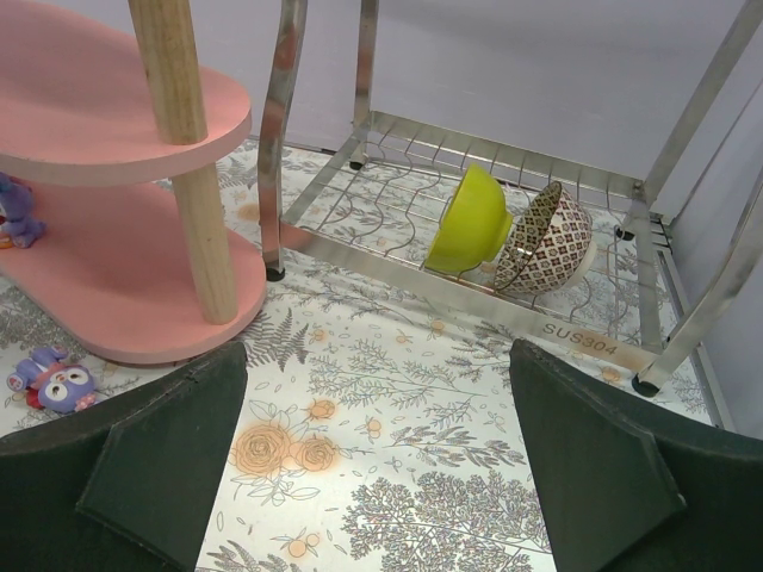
With the camera turning leftward, would whatever is at the centre of the current view leave the shot later or earlier than the purple plastic toy at [64, 387]?
(A) later (B) earlier
B
Reading the image line by line, starting at the top like a page of text, which of the purple plastic toy at [64, 387] or the purple bunny toy at [17, 203] comes earlier?
(A) the purple plastic toy (B) the purple bunny toy
B
Scanning the photo bottom row first and moving up, which gets encountered earlier, the purple bunny toy at [17, 203] or the purple plastic toy at [64, 387]?
(A) the purple bunny toy (B) the purple plastic toy
B
Suppose someone pokes the purple plastic toy at [64, 387] so it slides right in the picture; does it go toward the centre or away from the centre of the frame?
(A) toward the centre (B) away from the centre
A
